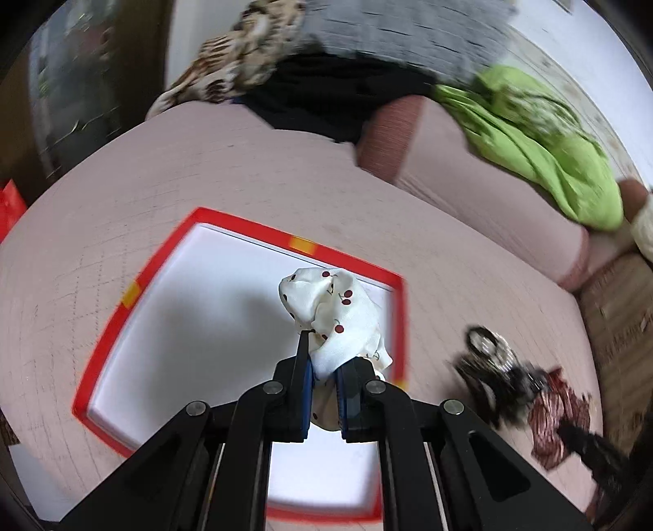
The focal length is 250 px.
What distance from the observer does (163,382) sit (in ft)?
0.544

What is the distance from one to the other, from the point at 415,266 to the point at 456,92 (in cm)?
49.0

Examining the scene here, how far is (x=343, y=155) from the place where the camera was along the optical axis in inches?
20.40

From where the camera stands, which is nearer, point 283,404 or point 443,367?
point 283,404

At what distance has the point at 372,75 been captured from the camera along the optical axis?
446 mm

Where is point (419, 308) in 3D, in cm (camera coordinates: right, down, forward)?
(12.3, 4.5, 30.9)

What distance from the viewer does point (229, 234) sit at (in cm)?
28.2

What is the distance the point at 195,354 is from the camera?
192mm

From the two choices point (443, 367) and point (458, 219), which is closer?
point (443, 367)

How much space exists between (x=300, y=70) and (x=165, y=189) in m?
0.441

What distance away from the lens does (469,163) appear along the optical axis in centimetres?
45.5

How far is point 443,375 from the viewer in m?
0.257

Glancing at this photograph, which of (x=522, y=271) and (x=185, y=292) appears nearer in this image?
(x=185, y=292)

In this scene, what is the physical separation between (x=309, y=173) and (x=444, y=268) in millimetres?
284

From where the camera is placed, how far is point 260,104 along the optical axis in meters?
0.513

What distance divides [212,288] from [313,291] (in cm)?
16.1

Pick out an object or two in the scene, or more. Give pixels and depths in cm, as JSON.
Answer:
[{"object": "white cherry-print scrunchie", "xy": [334, 317], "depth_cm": 10.2}, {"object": "red-rimmed tray", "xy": [301, 243], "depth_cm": 28.2}]

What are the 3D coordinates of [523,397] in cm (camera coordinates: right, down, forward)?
(26.3, 16.4, 22.4)
